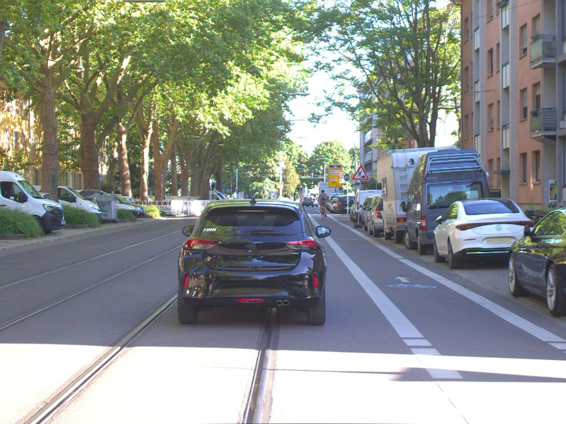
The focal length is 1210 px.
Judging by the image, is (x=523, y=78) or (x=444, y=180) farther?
(x=523, y=78)

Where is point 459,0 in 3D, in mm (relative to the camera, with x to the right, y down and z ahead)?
(10983, -13121, 75296)

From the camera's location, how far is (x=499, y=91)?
63661 millimetres

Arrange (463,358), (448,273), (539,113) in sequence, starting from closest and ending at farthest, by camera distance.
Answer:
(463,358) < (448,273) < (539,113)

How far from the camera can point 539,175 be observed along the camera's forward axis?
53.2 m

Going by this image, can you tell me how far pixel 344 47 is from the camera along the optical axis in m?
75.2

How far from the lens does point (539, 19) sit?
53.1 m

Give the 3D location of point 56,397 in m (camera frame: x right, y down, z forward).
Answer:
(-1.70, 1.38, 9.12)

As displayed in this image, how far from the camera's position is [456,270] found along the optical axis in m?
25.2

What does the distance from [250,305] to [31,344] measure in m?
2.31

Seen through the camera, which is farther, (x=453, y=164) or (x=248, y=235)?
(x=453, y=164)

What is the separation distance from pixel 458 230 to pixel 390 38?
41869 millimetres

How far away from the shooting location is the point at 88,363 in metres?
10.9

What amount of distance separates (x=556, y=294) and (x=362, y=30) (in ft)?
174

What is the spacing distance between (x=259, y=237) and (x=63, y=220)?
33.0m

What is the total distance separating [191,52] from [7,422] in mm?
49521

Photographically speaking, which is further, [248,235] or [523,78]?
[523,78]

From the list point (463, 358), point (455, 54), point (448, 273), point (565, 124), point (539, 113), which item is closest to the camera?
point (463, 358)

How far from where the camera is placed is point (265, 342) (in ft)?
40.6

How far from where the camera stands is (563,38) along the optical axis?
47038 millimetres

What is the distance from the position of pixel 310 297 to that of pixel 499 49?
174 ft

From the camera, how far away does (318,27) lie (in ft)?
229

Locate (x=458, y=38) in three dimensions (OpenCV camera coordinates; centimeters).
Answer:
(1098, -1080, 7571)
